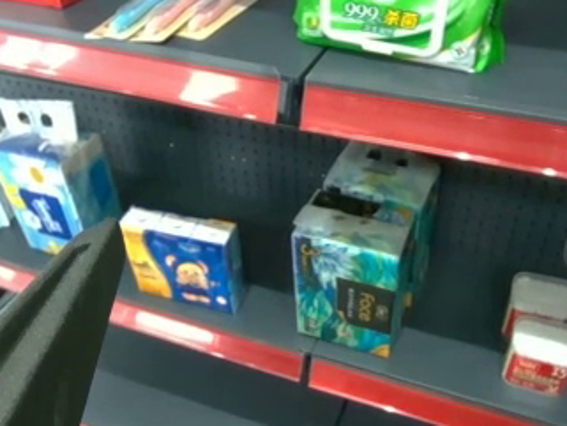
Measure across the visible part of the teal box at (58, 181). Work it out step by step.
Actual size: about 15.1 cm
Edge pixels: (11, 204), (104, 160)
Apparent size = sqrt((104 - 11)^2 + (204 - 160)^2) = 103 px
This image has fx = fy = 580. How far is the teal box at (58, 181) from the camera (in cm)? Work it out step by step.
Distance = focal length * actual size / apparent size = 580 * 15.1 / 103 = 85.0 cm
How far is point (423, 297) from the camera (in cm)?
85.4
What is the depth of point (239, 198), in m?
1.013
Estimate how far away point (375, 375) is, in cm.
75.3
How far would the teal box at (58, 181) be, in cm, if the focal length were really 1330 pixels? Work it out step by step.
Distance = focal length * actual size / apparent size = 1330 * 15.1 / 103 = 195.0 cm
